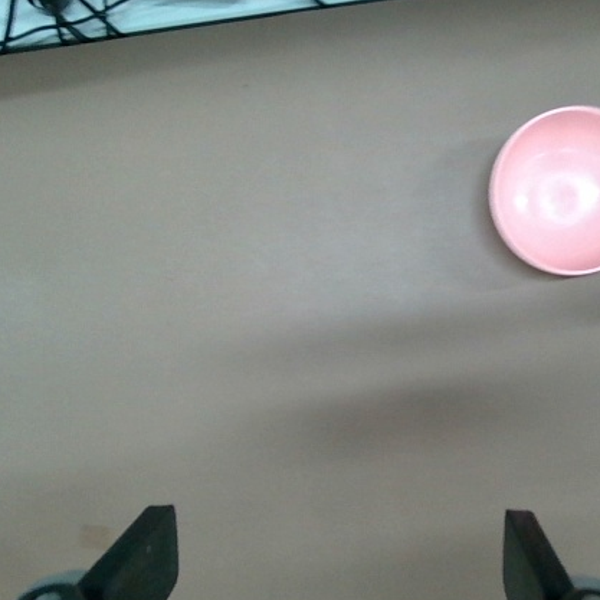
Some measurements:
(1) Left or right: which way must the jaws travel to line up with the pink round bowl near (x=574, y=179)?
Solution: Confirmed: right.
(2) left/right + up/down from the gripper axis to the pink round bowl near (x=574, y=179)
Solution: You'd move 0.183 metres right and 0.144 metres up.
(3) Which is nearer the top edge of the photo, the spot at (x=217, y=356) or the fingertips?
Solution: The spot at (x=217, y=356) is nearer the top of the photo than the fingertips.
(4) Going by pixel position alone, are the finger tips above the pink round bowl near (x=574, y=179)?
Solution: No.
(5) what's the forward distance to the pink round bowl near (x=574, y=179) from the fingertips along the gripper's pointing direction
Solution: 0.340 metres from the fingertips.
